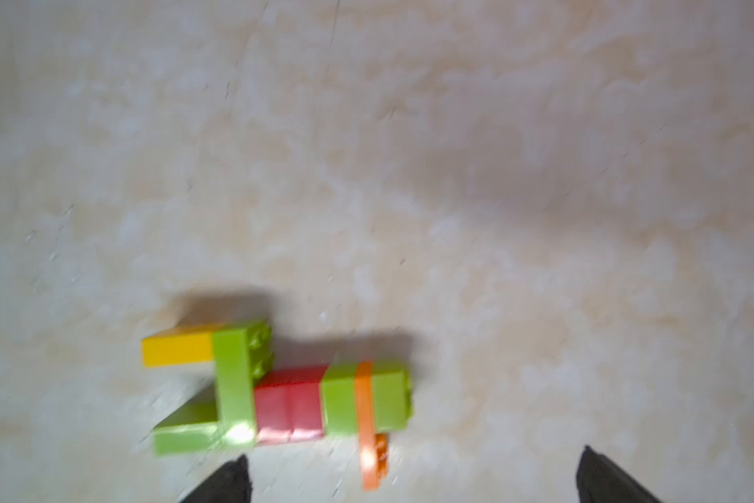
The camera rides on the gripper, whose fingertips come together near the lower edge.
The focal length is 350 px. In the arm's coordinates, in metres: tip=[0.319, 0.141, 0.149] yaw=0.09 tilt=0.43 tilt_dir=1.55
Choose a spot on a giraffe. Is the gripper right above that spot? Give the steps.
Giraffe: at (277, 394)
Where the gripper would land: (404, 354)
Gap right in the image ~ -0.074 m
Gap up in the image ~ -0.014 m
Image right, in the arm's axes = (cos(yaw), sin(yaw)) = (cos(0.09), sin(0.09)) = (0.996, 0.090)
Image up, in the arm's axes = (-sin(yaw), cos(yaw)) = (-0.090, 0.996)
Move = gap right * image right + gap up * image up = -0.074 * (0.996, 0.090) + (-0.014) * (-0.090, 0.996) = (-0.072, -0.021) m
Target = tip + move = (0.319, 0.141) + (-0.072, -0.021) = (0.247, 0.120) m
Length of the move = sqrt((-0.072)**2 + (-0.021)**2) = 0.075 m
Lined up (within 0.02 m)? 0.075 >= 0.02, so no
